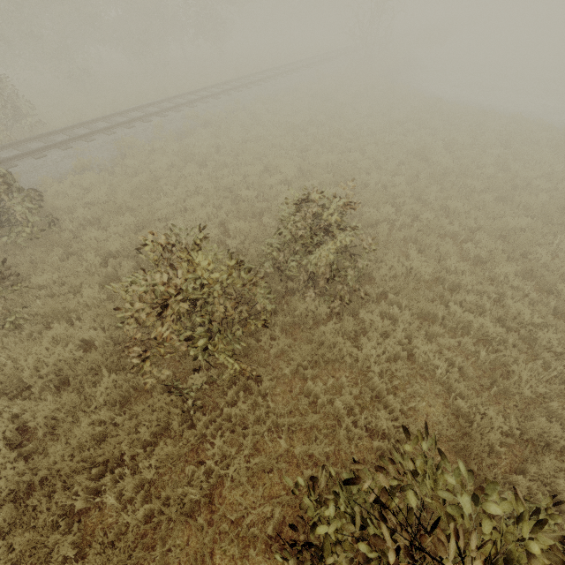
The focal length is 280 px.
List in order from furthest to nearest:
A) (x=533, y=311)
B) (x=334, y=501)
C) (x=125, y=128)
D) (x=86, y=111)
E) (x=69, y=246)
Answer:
(x=86, y=111) > (x=125, y=128) > (x=69, y=246) > (x=533, y=311) > (x=334, y=501)

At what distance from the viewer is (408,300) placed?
630 cm

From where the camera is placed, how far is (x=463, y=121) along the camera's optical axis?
15125mm

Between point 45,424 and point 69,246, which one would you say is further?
point 69,246

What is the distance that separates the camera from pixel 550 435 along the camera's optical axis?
4316 mm

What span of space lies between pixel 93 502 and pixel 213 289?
3493 mm

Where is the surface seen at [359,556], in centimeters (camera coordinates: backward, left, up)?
(-223, -61, -216)

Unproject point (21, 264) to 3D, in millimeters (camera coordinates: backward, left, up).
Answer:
(-7113, 6569, 456)

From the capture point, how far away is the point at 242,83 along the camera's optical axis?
19312 millimetres

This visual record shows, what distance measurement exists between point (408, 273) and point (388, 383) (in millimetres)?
2917

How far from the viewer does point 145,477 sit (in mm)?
4137

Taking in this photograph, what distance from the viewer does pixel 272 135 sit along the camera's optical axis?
13.2 metres

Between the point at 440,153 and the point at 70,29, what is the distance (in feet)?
90.5

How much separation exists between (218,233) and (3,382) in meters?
5.42

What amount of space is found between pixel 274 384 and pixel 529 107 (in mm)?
23498

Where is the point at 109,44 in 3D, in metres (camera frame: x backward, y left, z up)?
(-23.03, 14.07, 19.40)

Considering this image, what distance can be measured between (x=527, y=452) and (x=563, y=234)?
6.77m

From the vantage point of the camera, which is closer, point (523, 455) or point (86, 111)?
point (523, 455)

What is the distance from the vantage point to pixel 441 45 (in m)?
34.5

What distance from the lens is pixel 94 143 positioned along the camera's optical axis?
1197 cm

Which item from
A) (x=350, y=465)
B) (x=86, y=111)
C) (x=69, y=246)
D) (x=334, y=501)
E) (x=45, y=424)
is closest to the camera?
(x=350, y=465)

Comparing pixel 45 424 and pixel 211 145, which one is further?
pixel 211 145

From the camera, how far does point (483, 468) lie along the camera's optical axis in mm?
3926
